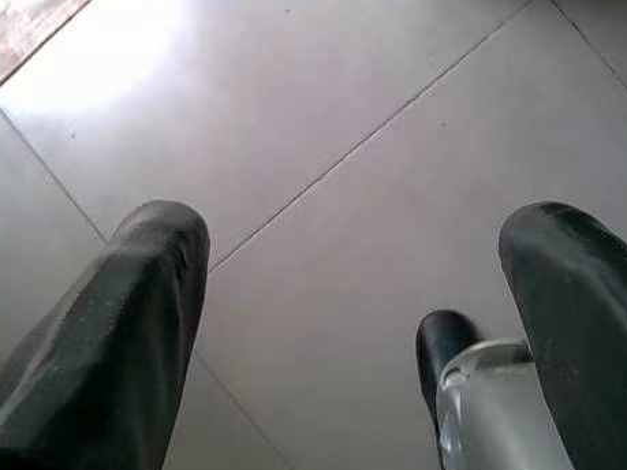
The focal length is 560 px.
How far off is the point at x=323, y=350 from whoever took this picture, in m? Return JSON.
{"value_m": 0.668}
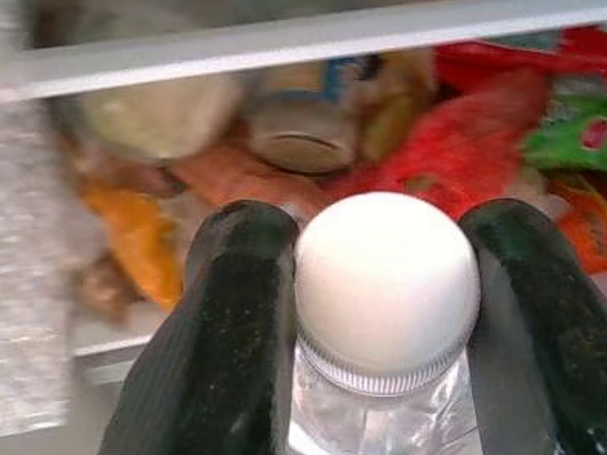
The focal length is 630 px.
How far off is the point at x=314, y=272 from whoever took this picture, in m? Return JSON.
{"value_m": 0.088}
